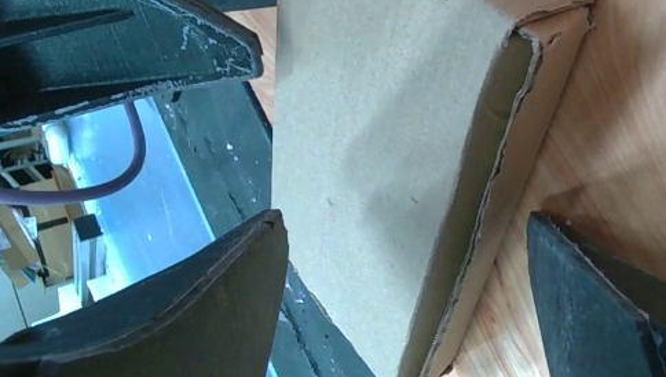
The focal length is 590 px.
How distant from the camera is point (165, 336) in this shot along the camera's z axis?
3.24 inches

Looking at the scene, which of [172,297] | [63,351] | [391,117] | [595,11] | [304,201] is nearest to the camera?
[63,351]

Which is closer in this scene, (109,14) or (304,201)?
(109,14)

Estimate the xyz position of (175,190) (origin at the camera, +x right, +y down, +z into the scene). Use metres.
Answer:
(-0.103, 0.001, 0.411)

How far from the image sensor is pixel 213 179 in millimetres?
340

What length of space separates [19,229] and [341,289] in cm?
403.3

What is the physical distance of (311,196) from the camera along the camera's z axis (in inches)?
7.35

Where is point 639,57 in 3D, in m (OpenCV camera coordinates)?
(0.061, -0.026, 0.110)

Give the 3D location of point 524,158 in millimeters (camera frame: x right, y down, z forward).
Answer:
(45, -7, 133)

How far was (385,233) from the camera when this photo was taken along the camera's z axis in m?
0.16

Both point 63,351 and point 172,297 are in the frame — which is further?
point 172,297

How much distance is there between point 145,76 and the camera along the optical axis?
0.17m

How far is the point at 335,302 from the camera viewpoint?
0.639 ft

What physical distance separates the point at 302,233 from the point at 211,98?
13.7cm

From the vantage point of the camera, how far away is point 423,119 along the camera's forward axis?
0.13 metres

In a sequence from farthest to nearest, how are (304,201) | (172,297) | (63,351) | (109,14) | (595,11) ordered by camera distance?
(304,201) → (109,14) → (595,11) → (172,297) → (63,351)

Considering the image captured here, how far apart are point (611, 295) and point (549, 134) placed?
59 millimetres

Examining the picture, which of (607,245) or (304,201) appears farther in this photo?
(304,201)

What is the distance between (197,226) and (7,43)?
237 millimetres

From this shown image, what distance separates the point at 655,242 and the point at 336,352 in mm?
179

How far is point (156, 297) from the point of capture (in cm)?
9.5

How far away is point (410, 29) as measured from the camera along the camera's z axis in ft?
0.41

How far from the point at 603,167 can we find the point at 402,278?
59mm
